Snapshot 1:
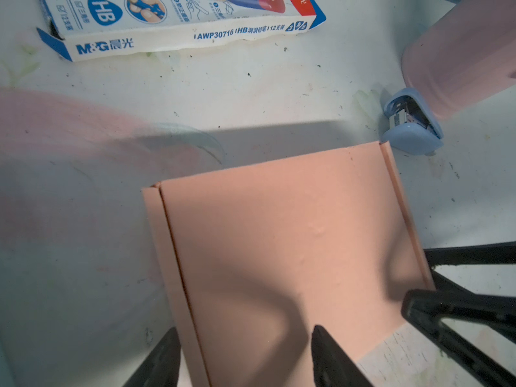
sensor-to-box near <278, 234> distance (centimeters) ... 10.3
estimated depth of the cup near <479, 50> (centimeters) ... 21.0
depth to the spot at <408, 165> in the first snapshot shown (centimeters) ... 23.0
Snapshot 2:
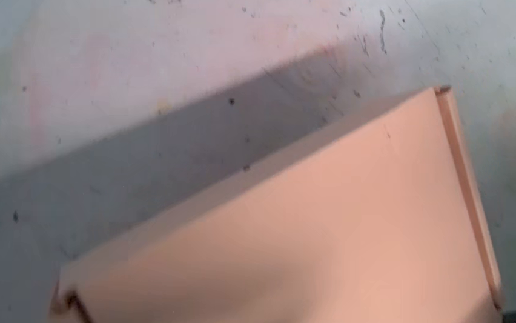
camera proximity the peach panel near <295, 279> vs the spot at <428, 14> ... peach panel near <295, 279>
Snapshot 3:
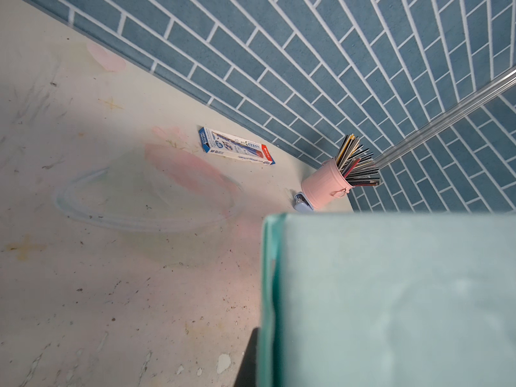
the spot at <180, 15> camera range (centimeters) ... 41.1
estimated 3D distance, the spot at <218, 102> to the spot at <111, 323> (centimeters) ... 47.2
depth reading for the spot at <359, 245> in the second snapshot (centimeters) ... 14.7
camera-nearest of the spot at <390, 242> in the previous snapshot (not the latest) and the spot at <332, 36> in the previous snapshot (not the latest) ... spot at <390, 242> in the previous snapshot (not the latest)
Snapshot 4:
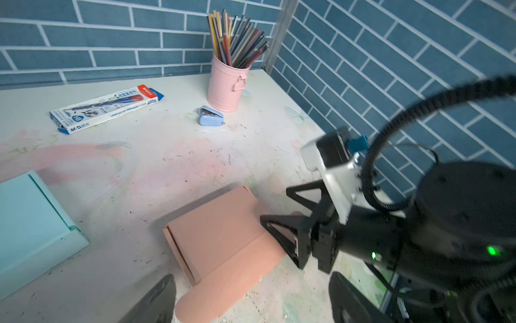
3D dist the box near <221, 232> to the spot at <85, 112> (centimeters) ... 34.5
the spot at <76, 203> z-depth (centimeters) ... 27.8
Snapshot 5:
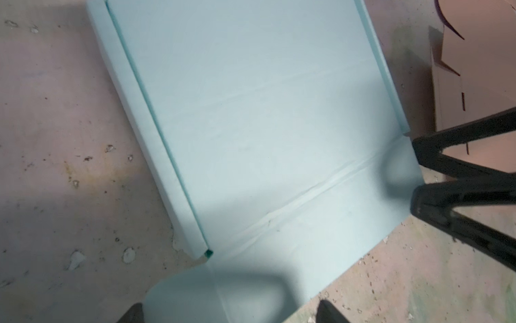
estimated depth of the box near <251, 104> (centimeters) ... 11.0
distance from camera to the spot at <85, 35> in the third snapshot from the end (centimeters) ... 41.5
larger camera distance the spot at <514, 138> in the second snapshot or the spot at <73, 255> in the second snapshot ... spot at <514, 138> in the second snapshot
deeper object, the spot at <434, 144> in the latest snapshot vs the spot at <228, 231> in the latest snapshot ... spot at <434, 144> in the latest snapshot
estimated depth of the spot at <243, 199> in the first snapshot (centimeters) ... 10.0
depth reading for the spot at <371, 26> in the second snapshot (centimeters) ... 25.3
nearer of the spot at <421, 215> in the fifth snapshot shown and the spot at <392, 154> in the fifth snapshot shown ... spot at <421, 215> in the fifth snapshot shown
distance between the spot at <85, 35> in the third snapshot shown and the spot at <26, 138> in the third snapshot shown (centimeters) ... 25.7
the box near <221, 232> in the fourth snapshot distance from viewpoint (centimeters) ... 26.1
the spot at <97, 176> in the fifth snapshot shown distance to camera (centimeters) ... 10.8
